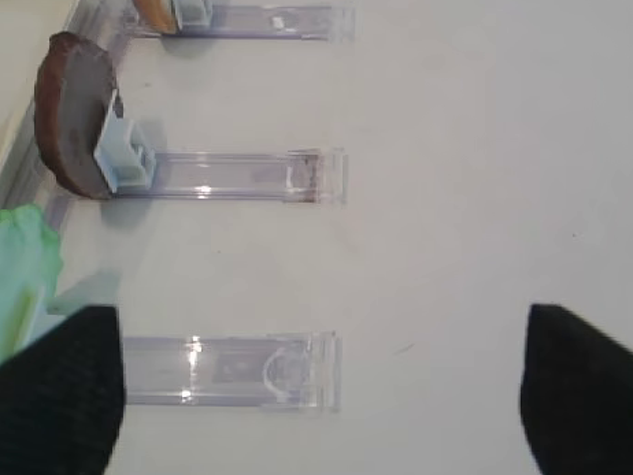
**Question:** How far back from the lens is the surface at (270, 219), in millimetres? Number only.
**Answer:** 390

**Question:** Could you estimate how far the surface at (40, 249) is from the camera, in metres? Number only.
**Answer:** 0.325

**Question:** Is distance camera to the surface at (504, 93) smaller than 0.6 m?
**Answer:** yes

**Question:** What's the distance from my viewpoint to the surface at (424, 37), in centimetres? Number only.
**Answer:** 47.6

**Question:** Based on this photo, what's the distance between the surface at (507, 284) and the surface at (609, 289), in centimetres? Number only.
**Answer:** 5.2

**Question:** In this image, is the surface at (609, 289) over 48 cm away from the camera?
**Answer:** no

